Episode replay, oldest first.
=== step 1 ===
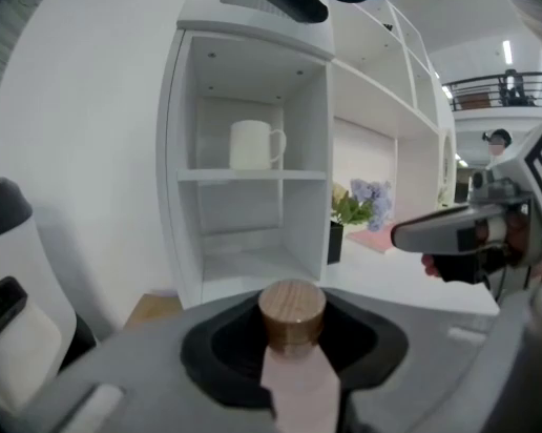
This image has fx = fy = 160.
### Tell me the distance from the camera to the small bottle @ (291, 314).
7.6 cm.

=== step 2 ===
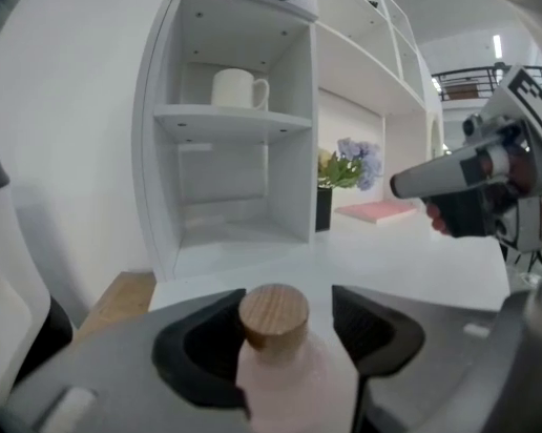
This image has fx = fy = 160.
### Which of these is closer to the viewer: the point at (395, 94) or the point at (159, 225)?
The point at (159, 225).

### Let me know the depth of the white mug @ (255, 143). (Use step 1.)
27.3 cm.

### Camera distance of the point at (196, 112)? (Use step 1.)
35.0 cm.

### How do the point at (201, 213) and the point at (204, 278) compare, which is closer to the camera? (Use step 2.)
The point at (204, 278).

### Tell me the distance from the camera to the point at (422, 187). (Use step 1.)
61.5 cm.

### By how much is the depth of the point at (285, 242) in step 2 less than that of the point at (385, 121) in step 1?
16.1 cm.

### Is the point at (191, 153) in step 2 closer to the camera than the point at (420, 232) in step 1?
No.

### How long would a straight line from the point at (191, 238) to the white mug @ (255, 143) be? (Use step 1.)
21.5 cm.

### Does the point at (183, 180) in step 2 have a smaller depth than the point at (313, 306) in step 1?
No.

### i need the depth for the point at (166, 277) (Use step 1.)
43.1 cm.

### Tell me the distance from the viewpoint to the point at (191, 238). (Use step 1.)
28.7 cm.

